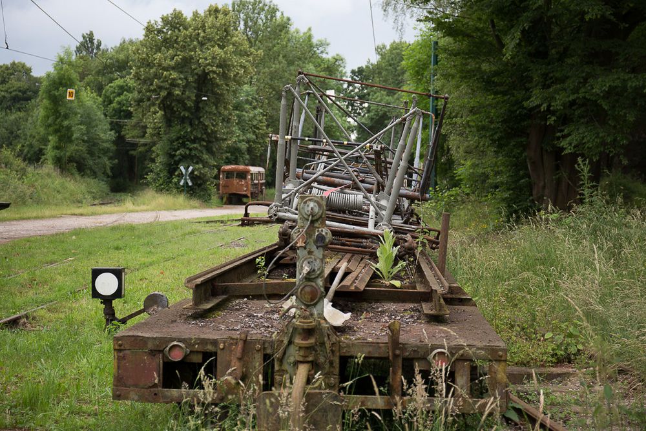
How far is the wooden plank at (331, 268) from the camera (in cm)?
546.9
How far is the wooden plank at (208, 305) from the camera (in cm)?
431.6
